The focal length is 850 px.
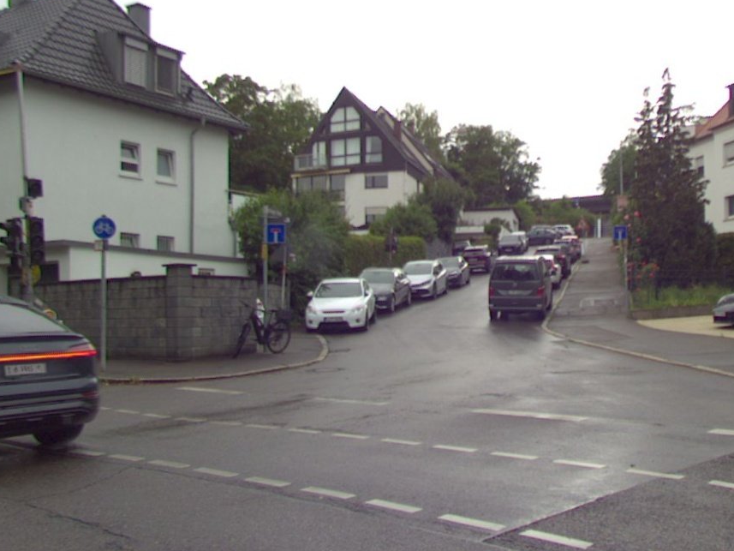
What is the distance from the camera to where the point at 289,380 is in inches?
620

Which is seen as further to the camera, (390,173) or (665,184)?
(390,173)

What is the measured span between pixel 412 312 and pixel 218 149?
9.03m

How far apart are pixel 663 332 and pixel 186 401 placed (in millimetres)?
13656

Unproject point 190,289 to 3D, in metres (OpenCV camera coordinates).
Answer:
(-3.55, 0.28, 18.04)

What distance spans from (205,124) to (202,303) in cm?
1378

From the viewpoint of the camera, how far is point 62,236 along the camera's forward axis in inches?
1049

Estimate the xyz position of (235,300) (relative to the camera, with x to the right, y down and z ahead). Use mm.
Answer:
(-2766, 532, 18938)

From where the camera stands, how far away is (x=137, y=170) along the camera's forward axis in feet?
95.2

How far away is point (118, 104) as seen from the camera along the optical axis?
92.1 feet

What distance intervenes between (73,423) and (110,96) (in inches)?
848

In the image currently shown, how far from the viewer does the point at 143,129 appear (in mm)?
29155

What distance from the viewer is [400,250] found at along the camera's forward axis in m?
41.7

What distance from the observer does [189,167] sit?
30685 millimetres

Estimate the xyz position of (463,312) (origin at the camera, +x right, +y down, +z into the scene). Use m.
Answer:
(3.58, 1.32, 31.09)

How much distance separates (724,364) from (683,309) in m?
11.4

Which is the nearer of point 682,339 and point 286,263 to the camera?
point 682,339

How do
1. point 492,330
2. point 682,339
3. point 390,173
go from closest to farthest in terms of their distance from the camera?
point 682,339
point 492,330
point 390,173

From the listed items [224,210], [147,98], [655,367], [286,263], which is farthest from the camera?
[224,210]

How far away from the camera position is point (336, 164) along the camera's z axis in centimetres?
7118

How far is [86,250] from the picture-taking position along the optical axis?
76.2 ft

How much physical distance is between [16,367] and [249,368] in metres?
10.0

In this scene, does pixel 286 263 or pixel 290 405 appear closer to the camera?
pixel 290 405
